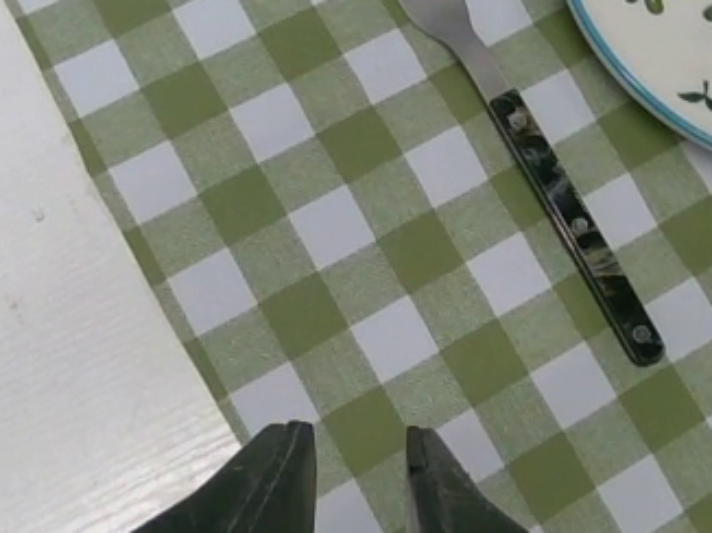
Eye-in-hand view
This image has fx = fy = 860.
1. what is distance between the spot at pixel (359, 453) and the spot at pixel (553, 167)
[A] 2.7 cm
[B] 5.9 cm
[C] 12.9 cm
C
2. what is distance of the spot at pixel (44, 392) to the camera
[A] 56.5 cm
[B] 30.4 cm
B
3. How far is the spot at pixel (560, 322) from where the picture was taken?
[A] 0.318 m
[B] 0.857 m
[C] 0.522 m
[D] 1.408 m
A
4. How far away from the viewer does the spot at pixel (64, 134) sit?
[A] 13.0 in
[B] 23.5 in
A
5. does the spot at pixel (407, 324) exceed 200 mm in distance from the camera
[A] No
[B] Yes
B
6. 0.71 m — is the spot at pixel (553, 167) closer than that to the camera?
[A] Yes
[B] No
A
